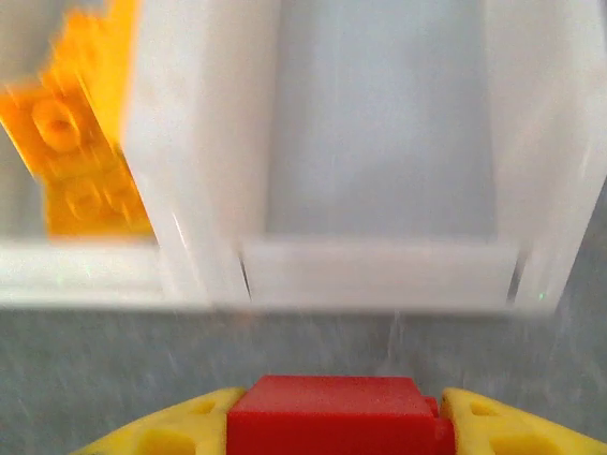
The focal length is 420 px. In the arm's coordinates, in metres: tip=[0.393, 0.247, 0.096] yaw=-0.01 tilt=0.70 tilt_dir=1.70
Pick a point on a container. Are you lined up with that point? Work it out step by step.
Container: at (375, 281)
Going straight down, the gripper lands at: (349, 411)
Gap right in the picture ≈ 0.005 m
Gap up in the picture ≈ 0.036 m
Picture right, in the arm's axes = (cos(yaw), sin(yaw)) = (cos(-0.01), sin(-0.01)) = (1.000, -0.010)
Picture up, in the arm's axes = (-sin(yaw), cos(yaw)) = (0.010, 1.000)
Move = gap right * picture right + gap up * picture up = 0.005 * (1.000, -0.010) + 0.036 * (0.010, 1.000) = (0.005, 0.036) m
Target = tip + move = (0.393, 0.247) + (0.005, 0.036) = (0.398, 0.283) m
Length of the move = sqrt(0.005^2 + 0.036^2) = 0.036 m
Lined up (within 0.02 m)? 0.036 >= 0.02, so no
